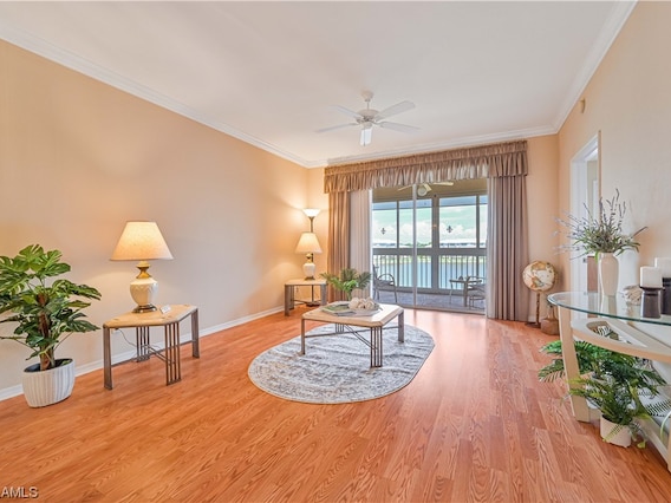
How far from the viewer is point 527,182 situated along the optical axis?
4.28 metres

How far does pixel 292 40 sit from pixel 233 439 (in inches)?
110

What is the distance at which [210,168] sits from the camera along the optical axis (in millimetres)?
3868

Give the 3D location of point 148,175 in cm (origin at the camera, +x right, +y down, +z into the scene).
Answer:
(-193, -79, 319)

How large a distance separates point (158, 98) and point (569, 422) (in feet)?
14.6

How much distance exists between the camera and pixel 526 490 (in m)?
1.38

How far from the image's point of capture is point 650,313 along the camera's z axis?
1.41 m

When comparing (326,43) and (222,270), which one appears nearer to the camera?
(326,43)

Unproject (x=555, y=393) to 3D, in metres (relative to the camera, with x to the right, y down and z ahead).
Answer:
(1.62, 1.05, 2.25)

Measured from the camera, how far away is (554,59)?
260 centimetres

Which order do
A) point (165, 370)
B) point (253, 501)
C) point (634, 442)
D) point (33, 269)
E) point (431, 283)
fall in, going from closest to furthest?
point (253, 501)
point (634, 442)
point (33, 269)
point (165, 370)
point (431, 283)

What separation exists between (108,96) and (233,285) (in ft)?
7.98

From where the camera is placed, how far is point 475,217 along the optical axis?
5079mm

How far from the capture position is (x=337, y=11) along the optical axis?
6.77 ft

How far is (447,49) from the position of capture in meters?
2.46

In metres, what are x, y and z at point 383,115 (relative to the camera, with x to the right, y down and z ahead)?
(0.47, -1.34, 3.02)

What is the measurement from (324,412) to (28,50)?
11.4 ft

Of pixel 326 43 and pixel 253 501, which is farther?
pixel 326 43

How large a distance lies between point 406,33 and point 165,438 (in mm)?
3158

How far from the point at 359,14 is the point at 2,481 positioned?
10.8 ft

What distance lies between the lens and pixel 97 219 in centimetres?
279

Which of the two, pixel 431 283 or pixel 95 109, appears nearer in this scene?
pixel 95 109

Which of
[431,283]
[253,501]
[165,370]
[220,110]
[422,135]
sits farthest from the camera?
[431,283]
